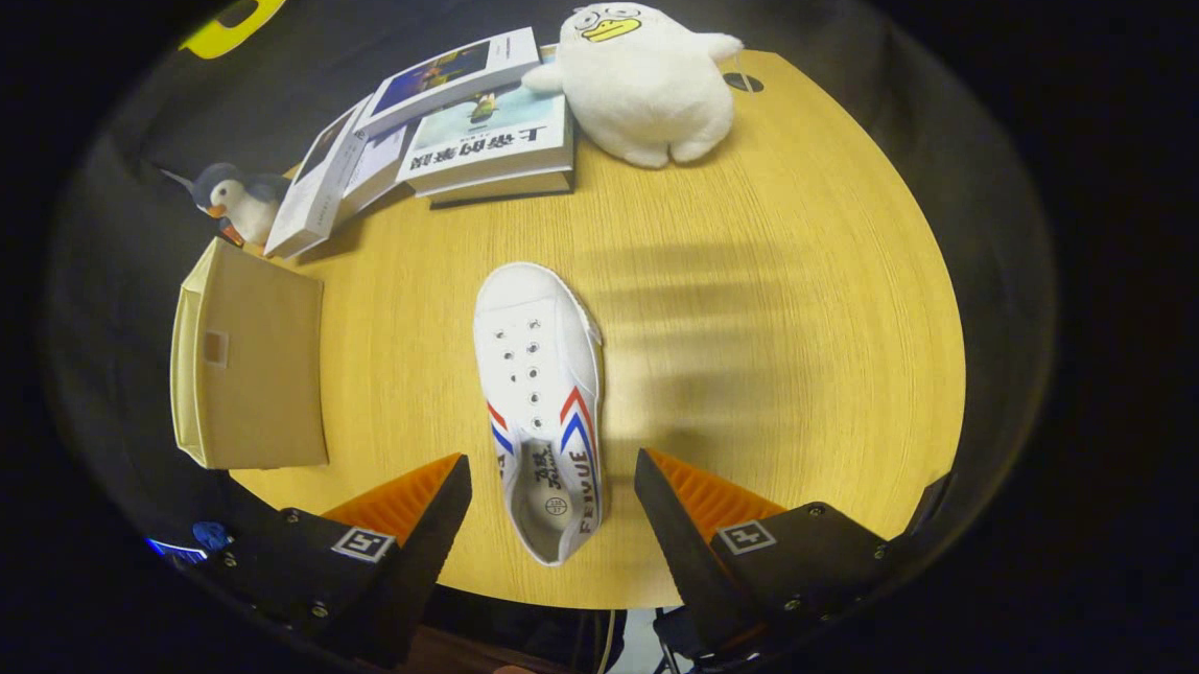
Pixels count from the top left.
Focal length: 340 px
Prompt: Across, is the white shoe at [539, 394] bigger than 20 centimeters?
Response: No.

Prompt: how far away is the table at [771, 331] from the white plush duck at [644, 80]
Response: They're about 24.3 centimeters apart.

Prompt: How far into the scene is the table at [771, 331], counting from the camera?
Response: The table at [771, 331] sits about 23.0 centimeters away.

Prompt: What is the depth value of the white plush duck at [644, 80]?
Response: It's roughly 18.8 centimeters from the lens.

